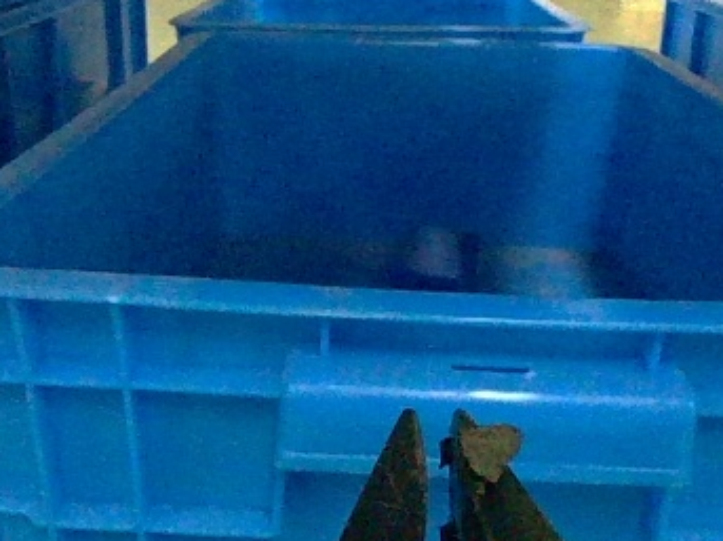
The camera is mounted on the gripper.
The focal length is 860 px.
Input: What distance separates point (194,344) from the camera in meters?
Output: 0.218 m
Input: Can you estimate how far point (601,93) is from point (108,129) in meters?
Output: 0.358 m
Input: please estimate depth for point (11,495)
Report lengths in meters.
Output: 0.247 m
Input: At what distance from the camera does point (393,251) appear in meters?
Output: 0.628 m
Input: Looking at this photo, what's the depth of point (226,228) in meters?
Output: 0.639 m
